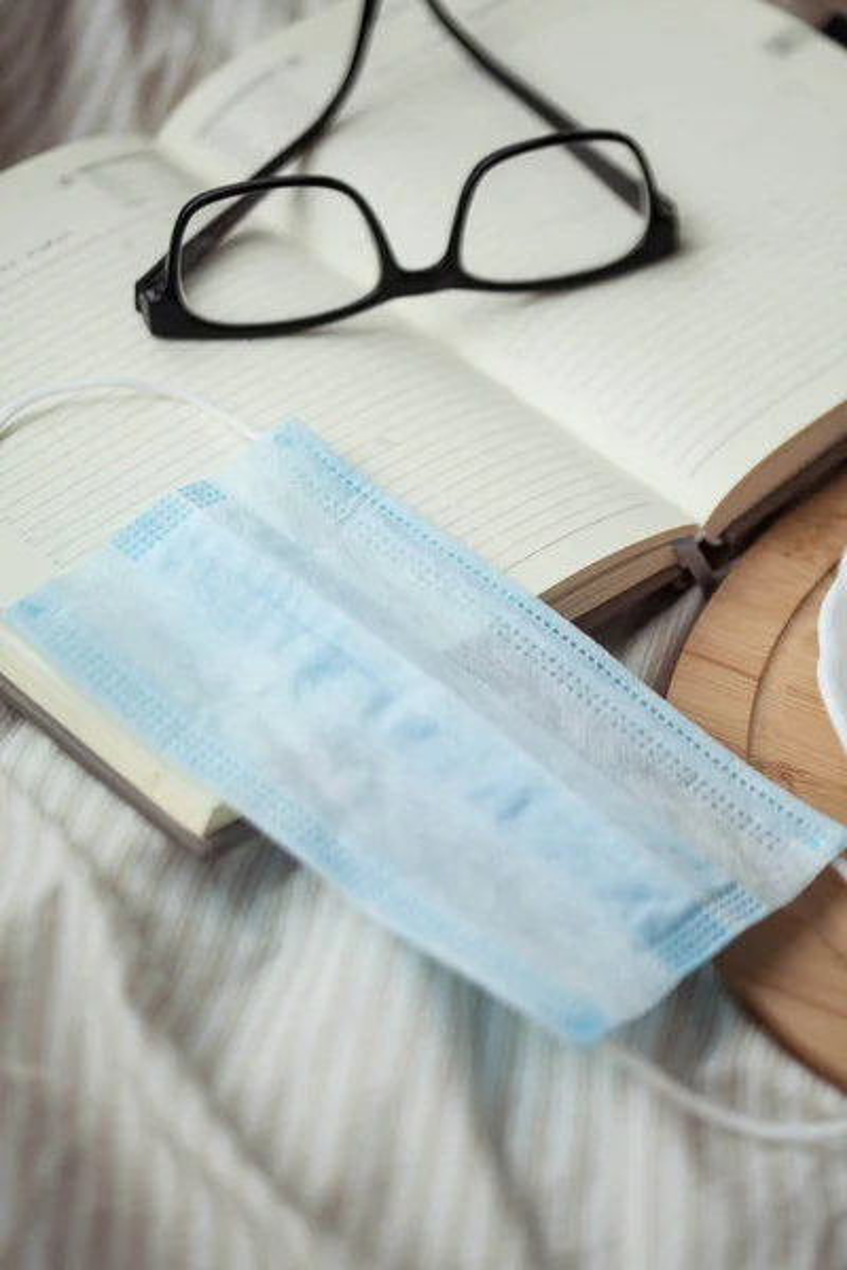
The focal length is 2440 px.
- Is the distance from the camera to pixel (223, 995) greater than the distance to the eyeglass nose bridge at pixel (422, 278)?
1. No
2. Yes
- 1
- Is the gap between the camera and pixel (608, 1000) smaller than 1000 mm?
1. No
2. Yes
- 2
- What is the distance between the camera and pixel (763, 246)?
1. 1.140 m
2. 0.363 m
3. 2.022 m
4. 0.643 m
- 4
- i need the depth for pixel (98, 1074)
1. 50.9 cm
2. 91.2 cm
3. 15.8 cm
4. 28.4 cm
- 1
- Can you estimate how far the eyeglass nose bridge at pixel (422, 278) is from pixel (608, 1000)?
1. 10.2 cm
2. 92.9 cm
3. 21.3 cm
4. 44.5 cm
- 3
